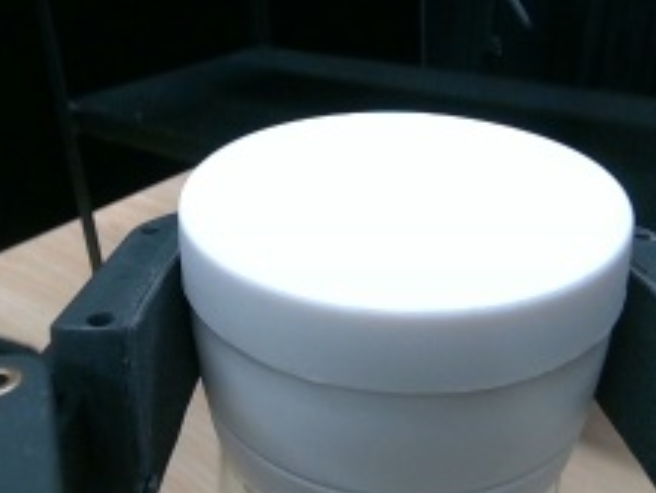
Query: Give me the range from the camera to the surface at 458,485. In cm, please.
Result: 7.3 cm
Query: Tell me if the white-lidded jar located at 402,301 is beyond 14 cm from the camera.
Result: no
Query: What distance is the surface at 161,135 from the camera at? In cm, please.
Result: 32.8 cm
Query: Can you estimate how far the white-lidded jar located at 402,301 is from the surface at 651,262? In cm, please.
Result: 4.1 cm
Query: The surface at 54,289 is how far from the surface at 114,227? In cm, please.
Result: 8.2 cm
Query: how far away is the surface at 651,262 from the camera in this shot
In cm, please.
Result: 8.4 cm
Query: Guess how far the surface at 114,227 is from the lens. In cm, please.
Result: 50.6 cm
Query: Which is at less depth: the surface at 54,289 or the surface at 99,405?
Result: the surface at 99,405
